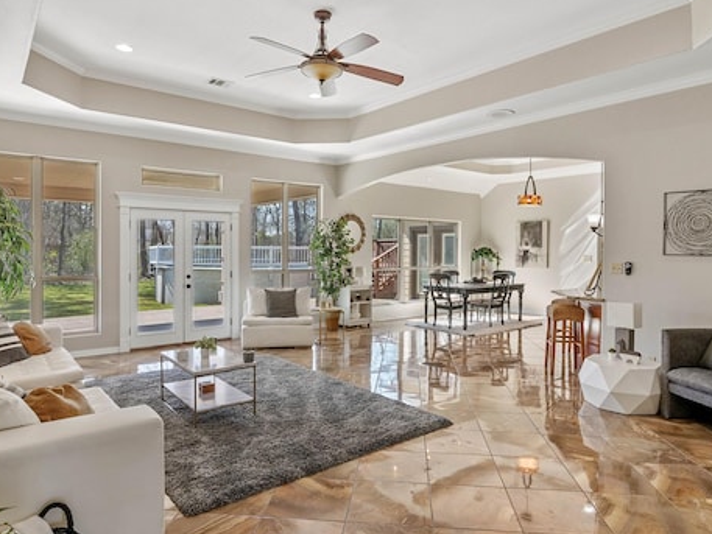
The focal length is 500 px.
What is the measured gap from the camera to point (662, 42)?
3.95m

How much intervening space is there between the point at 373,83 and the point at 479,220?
6.40m

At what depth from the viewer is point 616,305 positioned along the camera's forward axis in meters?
4.53

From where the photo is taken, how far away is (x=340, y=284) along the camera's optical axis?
8316 mm

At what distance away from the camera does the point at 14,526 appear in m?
2.02

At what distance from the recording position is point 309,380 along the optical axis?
17.5 ft

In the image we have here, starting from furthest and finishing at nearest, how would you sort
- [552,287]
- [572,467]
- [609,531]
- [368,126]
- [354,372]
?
1. [552,287]
2. [368,126]
3. [354,372]
4. [572,467]
5. [609,531]

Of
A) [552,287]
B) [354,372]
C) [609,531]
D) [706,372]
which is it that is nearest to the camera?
[609,531]

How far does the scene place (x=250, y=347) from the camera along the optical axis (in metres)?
6.84

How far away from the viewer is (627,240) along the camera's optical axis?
4.99 metres

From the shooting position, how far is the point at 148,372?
5.59 metres

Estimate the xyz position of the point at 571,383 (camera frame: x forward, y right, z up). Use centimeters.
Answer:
(527, 226, -122)

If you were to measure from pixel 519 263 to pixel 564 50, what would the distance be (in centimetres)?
660

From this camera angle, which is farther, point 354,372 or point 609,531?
point 354,372

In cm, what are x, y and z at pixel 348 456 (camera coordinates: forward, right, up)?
(347, -5, -130)

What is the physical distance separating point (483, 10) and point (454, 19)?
0.27 metres

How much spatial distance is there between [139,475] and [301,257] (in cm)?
630

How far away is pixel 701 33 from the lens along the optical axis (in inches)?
145

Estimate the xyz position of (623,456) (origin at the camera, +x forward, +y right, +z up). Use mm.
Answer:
(3472, 1848, -1305)

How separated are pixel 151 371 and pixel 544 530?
4.47 meters

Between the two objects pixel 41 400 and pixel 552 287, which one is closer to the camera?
pixel 41 400

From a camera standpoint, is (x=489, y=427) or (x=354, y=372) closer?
(x=489, y=427)

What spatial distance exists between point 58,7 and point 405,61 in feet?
10.4
